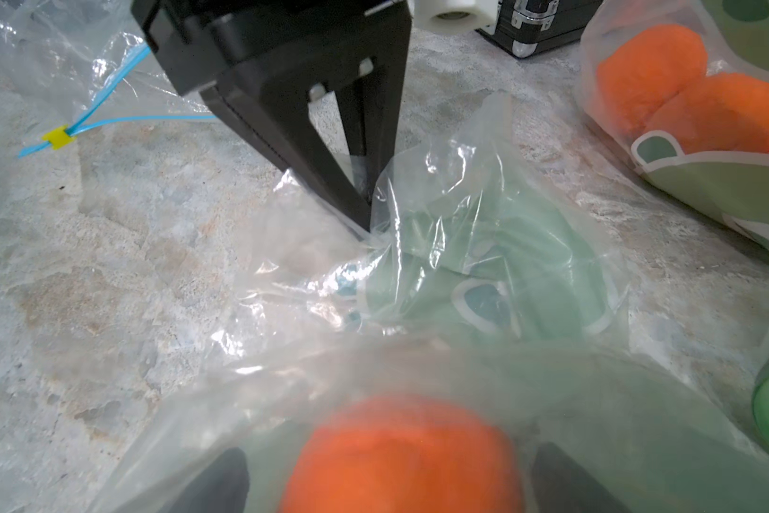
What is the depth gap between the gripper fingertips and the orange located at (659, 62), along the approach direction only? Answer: Roughly 0.194 m.
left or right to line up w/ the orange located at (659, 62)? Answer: I'd say right.
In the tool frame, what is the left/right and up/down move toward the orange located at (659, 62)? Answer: You'd move 0.185 m to the right and 0.115 m up.
